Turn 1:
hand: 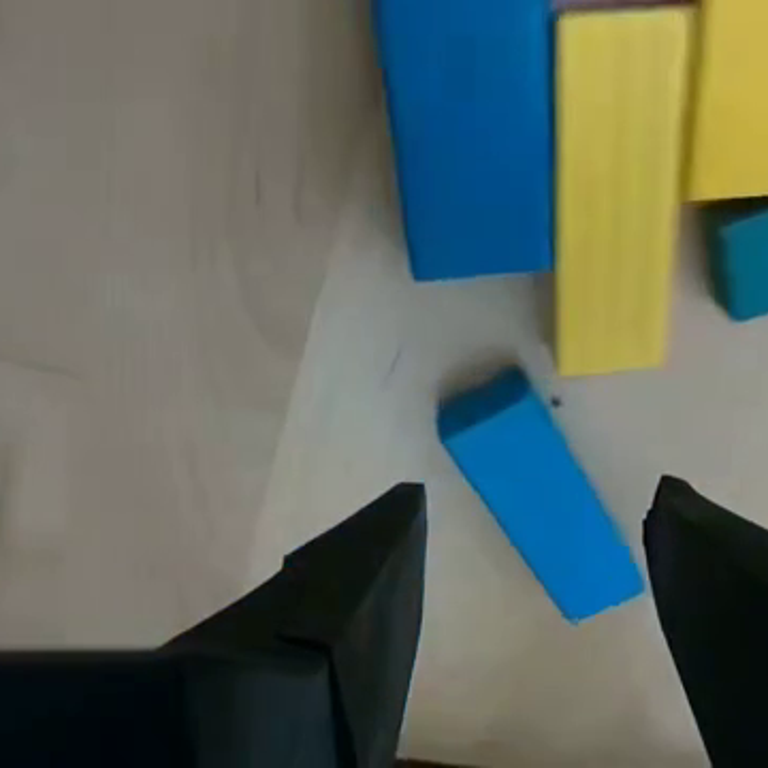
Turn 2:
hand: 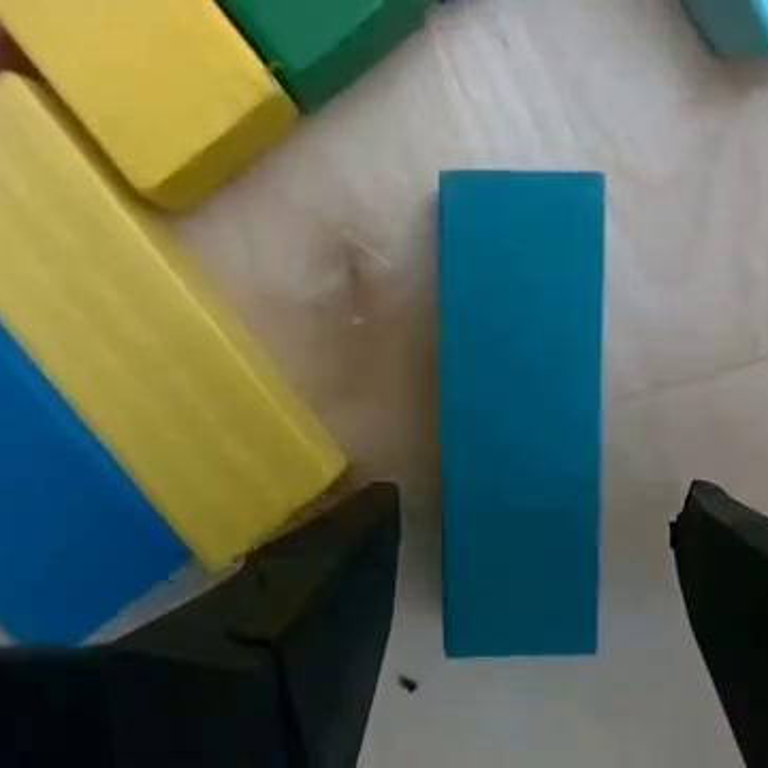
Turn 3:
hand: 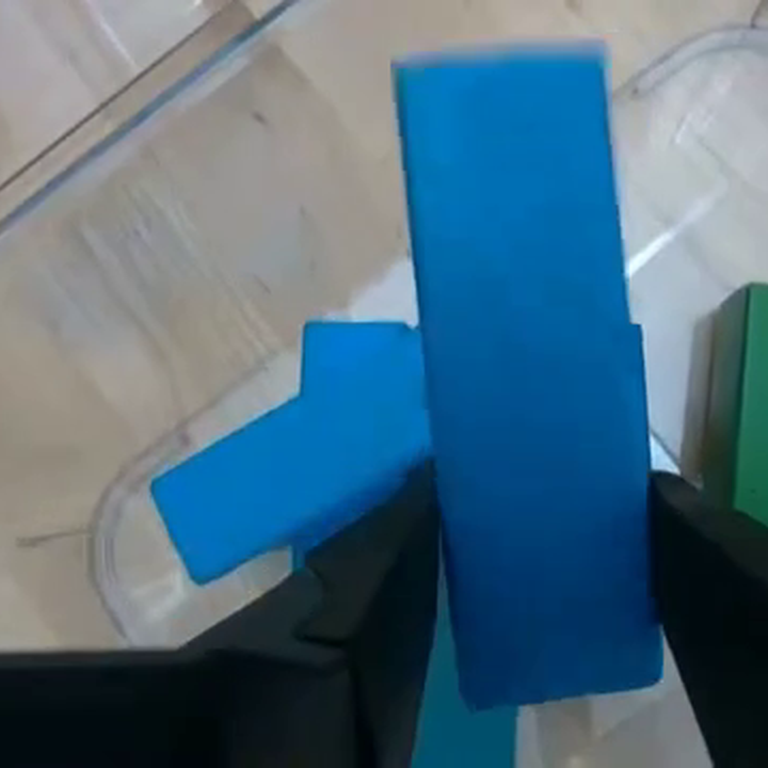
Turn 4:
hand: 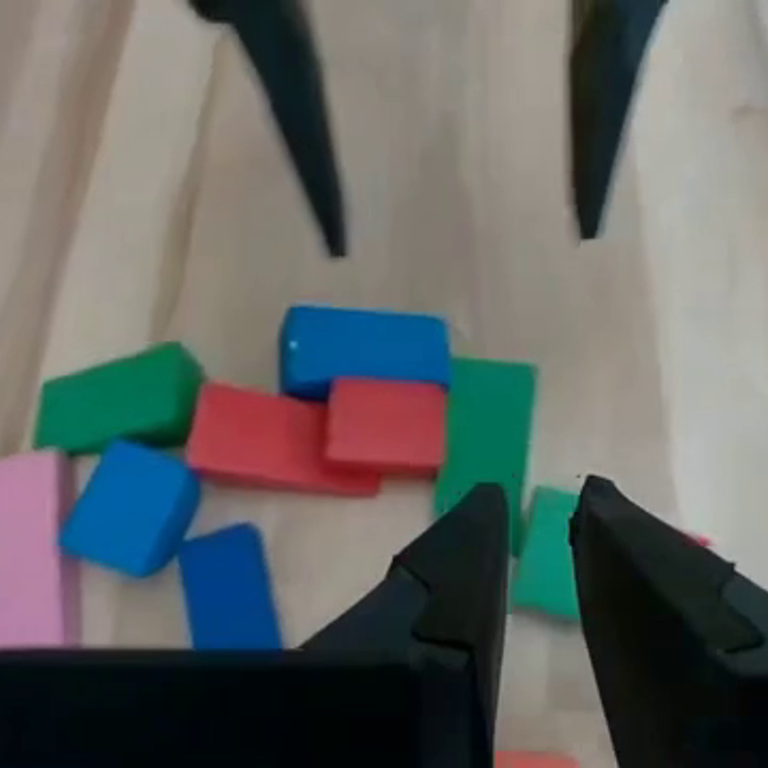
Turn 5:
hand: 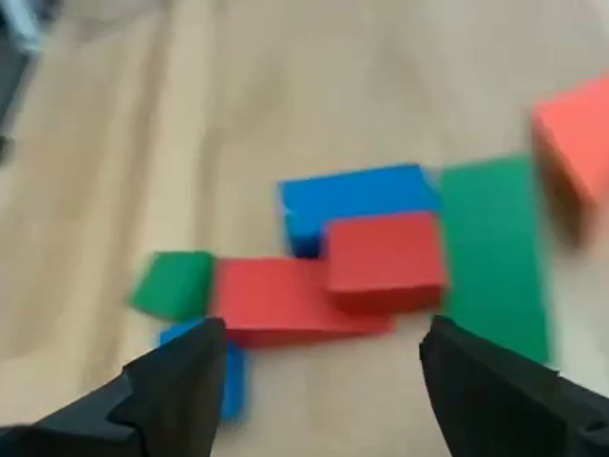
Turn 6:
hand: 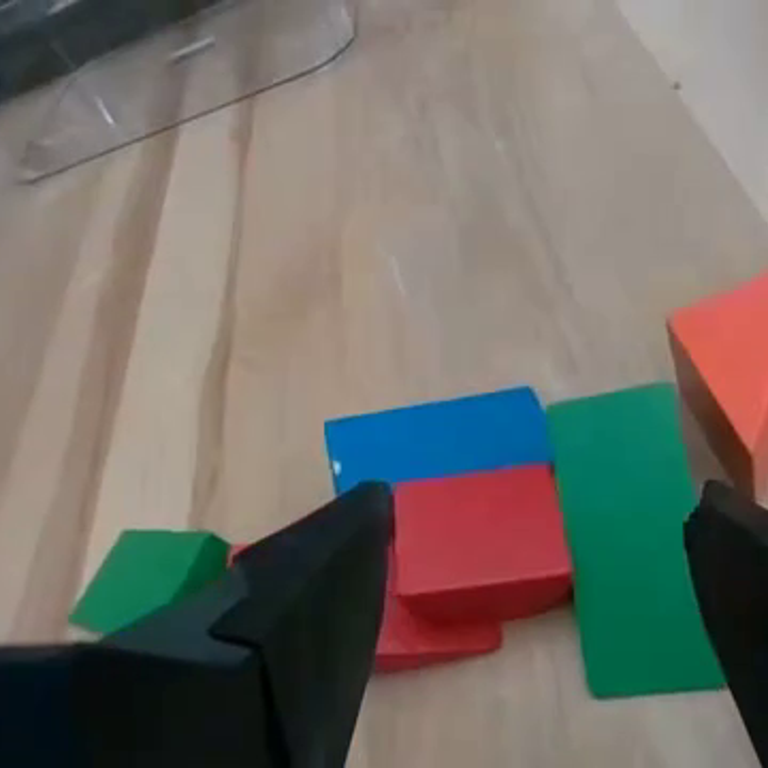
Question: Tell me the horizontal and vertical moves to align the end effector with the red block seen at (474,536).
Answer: left: 12 mm, down: 30 mm

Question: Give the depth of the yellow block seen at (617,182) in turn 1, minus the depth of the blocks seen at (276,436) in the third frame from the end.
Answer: -102 mm

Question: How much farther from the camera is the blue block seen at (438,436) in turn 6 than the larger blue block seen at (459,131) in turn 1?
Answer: 59 mm

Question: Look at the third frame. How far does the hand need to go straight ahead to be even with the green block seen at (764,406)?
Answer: ~38 mm

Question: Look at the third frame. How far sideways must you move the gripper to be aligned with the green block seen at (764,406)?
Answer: right: 49 mm

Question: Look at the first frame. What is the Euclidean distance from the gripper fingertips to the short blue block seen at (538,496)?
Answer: ~60 mm

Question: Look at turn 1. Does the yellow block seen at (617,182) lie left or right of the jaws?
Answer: right

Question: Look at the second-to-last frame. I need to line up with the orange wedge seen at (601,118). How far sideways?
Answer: right: 83 mm

